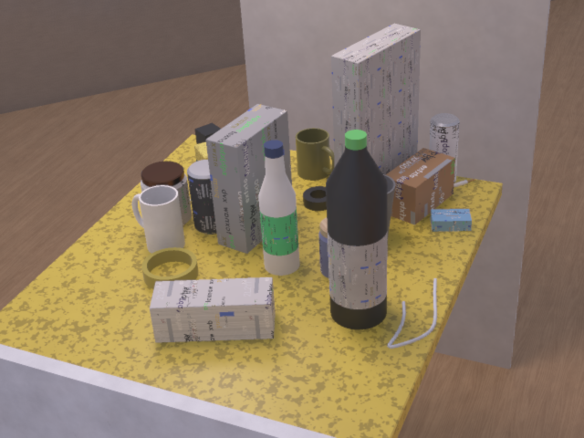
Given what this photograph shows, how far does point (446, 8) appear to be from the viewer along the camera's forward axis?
1866 mm

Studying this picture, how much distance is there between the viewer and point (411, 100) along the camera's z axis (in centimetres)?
162.2

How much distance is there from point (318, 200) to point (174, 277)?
0.33 metres

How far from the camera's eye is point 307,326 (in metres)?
1.36

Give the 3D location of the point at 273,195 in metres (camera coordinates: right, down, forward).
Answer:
(-0.030, -0.037, 1.396)

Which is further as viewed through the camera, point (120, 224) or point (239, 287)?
point (120, 224)

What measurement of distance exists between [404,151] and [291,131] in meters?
0.58

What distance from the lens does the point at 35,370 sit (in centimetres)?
99.4

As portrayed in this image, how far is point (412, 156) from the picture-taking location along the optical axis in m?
1.63

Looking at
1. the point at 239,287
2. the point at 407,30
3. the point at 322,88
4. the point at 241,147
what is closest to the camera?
the point at 239,287

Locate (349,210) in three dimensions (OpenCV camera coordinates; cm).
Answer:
(8.0, -1.2, 123.1)

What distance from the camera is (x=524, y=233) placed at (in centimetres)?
207.6

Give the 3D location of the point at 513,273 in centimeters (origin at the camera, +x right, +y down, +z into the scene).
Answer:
(53.8, 13.2, 214.7)

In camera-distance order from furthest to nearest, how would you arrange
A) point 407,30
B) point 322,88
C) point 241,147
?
point 322,88 > point 407,30 > point 241,147

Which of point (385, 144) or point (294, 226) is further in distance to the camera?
point (385, 144)

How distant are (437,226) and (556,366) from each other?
37.29 inches

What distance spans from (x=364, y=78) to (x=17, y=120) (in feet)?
8.52

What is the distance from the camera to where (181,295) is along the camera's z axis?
1.33 meters

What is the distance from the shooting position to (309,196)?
164.5 centimetres

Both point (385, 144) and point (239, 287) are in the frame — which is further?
point (385, 144)

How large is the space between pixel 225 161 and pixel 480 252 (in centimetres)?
92.2

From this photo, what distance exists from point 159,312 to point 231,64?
2.91 m

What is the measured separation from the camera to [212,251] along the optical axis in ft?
5.07
